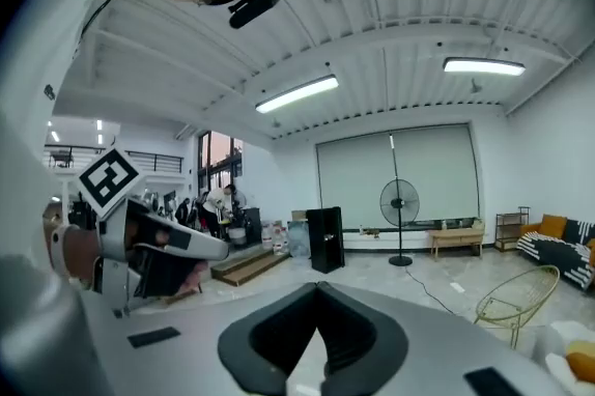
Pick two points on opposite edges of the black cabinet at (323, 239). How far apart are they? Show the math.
Actual size ≈ 54.3 cm
Edge pixels: (310, 241), (342, 238)
Size in pixels = √((342 − 310)² + (241 − 238)²) = 32 px
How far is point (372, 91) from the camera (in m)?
2.225
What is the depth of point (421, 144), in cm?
284.8
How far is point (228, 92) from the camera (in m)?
1.883
